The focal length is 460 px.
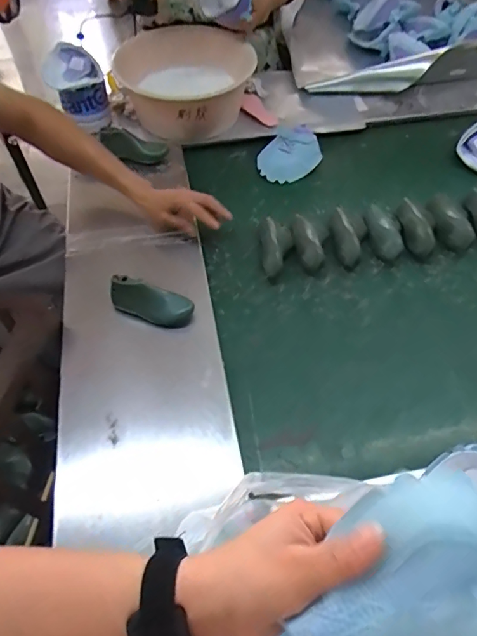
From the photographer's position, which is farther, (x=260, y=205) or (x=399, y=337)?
(x=260, y=205)

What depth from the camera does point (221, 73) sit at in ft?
3.214

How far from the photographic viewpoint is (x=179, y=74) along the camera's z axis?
1.058 m

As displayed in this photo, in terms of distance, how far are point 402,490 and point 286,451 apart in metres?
0.430

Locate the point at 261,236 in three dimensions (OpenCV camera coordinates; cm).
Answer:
(4.3, -15.1, 85.9)

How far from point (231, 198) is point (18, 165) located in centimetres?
77.5

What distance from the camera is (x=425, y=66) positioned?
101.9cm

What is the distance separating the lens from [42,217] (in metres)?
0.993

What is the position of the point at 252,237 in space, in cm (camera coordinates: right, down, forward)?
(2.7, -15.6, 90.2)

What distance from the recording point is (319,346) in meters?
0.745

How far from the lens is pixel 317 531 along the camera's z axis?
276mm

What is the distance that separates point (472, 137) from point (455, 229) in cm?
28.0

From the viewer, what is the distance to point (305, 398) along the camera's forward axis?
0.701 m

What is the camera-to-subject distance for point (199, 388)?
2.245ft

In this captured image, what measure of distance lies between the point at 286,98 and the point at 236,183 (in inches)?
11.25

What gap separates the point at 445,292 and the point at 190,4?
84.2 cm

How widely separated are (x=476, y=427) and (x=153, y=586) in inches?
22.74

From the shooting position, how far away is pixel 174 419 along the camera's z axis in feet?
2.173

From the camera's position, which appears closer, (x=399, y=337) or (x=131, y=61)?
(x=399, y=337)

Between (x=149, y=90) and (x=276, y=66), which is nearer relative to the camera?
(x=149, y=90)

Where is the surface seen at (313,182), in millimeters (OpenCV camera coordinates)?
(160, -289, 988)

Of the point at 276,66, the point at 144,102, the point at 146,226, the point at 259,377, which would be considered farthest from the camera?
the point at 276,66

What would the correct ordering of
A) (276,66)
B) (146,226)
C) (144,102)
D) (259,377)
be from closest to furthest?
(259,377) → (146,226) → (144,102) → (276,66)
